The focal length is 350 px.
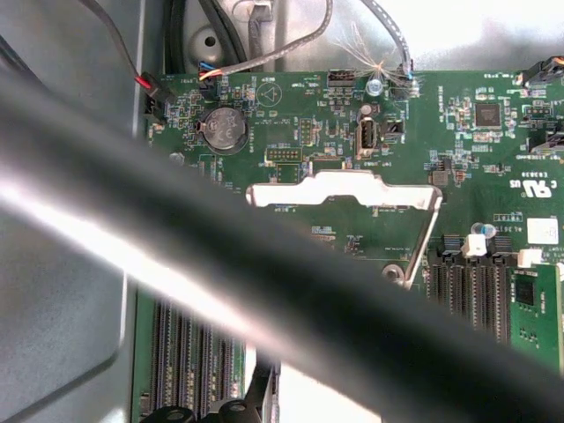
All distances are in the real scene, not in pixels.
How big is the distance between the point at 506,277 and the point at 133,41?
0.197 metres

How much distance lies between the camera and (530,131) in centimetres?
15.8

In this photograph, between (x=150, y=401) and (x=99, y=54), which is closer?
(x=99, y=54)

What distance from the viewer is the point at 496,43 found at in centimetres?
17.6

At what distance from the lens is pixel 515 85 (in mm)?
160

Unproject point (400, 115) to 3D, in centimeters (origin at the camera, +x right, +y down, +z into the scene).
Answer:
(5.5, -4.7, 16.2)

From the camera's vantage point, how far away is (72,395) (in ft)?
0.402

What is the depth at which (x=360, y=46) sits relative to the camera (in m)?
0.179

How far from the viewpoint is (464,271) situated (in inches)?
5.94

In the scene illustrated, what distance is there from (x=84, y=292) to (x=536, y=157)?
7.85 inches

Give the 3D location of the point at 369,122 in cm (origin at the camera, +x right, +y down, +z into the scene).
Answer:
(3.8, -4.1, 15.0)

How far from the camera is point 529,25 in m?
0.176

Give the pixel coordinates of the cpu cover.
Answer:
[344, 189]

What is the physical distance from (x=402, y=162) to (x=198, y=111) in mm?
100

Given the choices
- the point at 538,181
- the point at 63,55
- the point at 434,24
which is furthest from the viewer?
the point at 434,24

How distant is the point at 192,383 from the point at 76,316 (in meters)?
0.061

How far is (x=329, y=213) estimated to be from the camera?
0.528 ft

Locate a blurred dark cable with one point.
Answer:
(221, 265)
